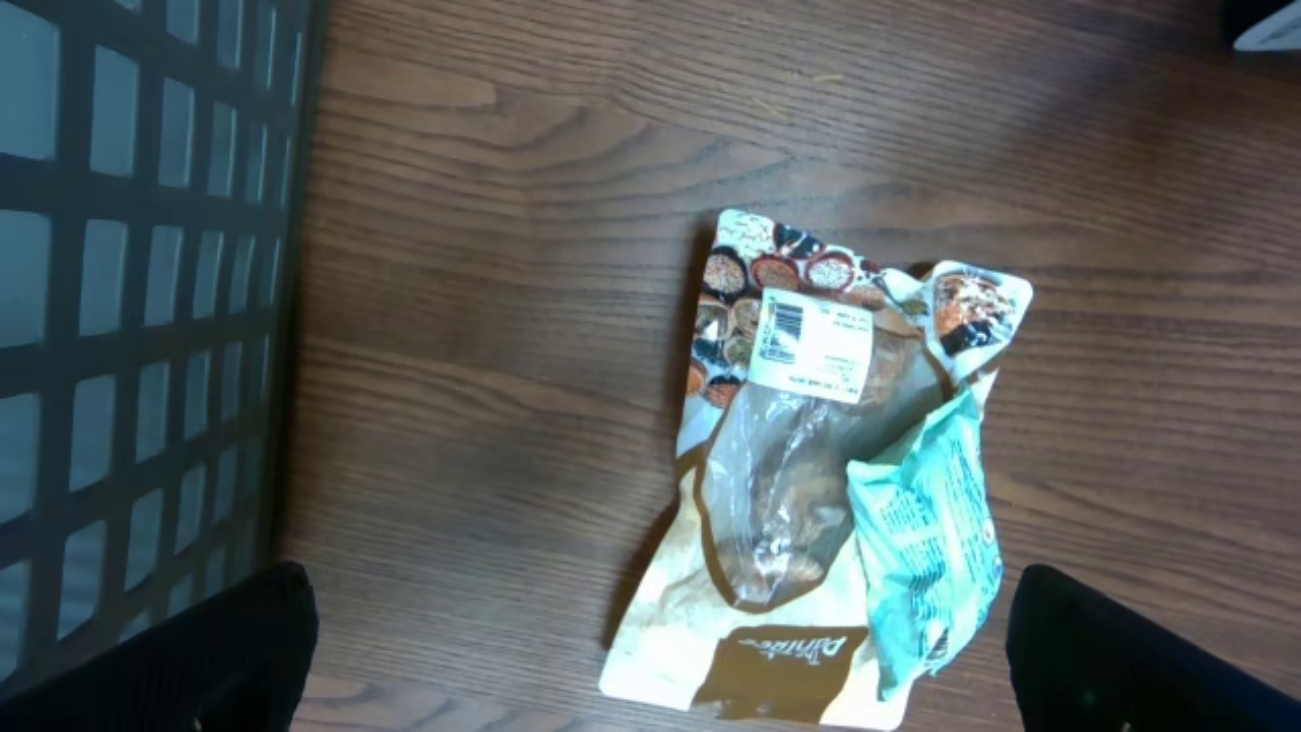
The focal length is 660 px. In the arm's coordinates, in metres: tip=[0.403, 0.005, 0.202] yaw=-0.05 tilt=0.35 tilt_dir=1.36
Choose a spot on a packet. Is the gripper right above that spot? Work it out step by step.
Packet: pixel (820, 586)
Spot straight below the gripper: (624, 391)
Offset right in the image ≈ 0.087 m
Offset up in the image ≈ -0.084 m
Image right, in the arm's axes = (cos(yaw), sin(yaw)) = (cos(-0.05), sin(-0.05)) = (0.999, -0.050)
Image up, in the arm's axes = (-sin(yaw), cos(yaw)) = (0.050, 0.999)
Move = offset right * image right + offset up * image up = 0.087 * (0.999, -0.050) + (-0.084) * (0.050, 0.999) = (0.083, -0.088) m
Goal = tip + move = (0.403, 0.005) + (0.083, -0.088) = (0.486, -0.083) m
Length of the move = sqrt(0.083^2 + (-0.088)^2) = 0.121 m
Lined up (within 0.02 m)? 0.121 >= 0.02, so no
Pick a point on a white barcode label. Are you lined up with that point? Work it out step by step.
White barcode label: pixel (810, 358)
Spot straight below the gripper: (624, 391)
Offset right in the image ≈ 0.076 m
Offset up in the image ≈ 0.018 m
Image right, in the arm's axes = (cos(yaw), sin(yaw)) = (cos(-0.05), sin(-0.05)) = (0.999, -0.050)
Image up, in the arm's axes = (-sin(yaw), cos(yaw)) = (0.050, 0.999)
Move = offset right * image right + offset up * image up = 0.076 * (0.999, -0.050) + 0.018 * (0.050, 0.999) = (0.077, 0.014) m
Goal = tip + move = (0.403, 0.005) + (0.077, 0.014) = (0.480, 0.019) m
Length of the move = sqrt(0.077^2 + 0.014^2) = 0.078 m
Lined up (within 0.02 m)? 0.078 >= 0.02, so no
